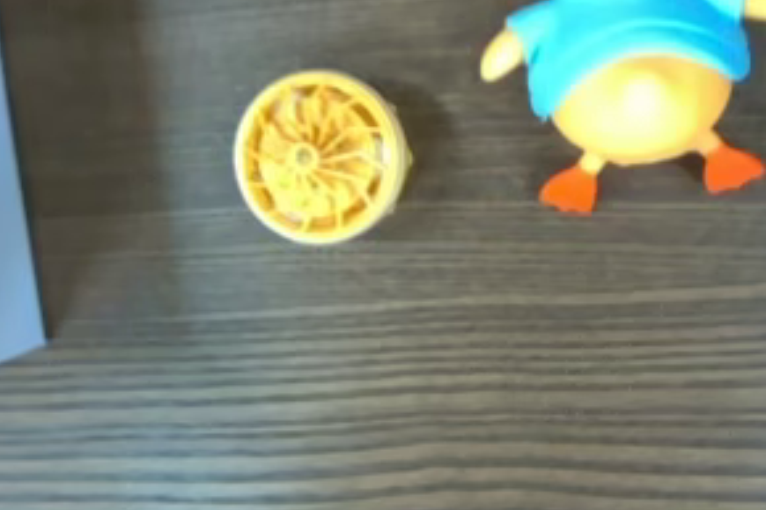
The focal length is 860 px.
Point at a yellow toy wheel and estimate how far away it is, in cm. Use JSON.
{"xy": [318, 146], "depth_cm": 25.3}
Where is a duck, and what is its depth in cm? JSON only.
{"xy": [629, 48], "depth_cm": 20.8}
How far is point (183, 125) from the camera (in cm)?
28.6
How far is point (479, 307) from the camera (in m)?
0.271
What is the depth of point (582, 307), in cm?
26.4
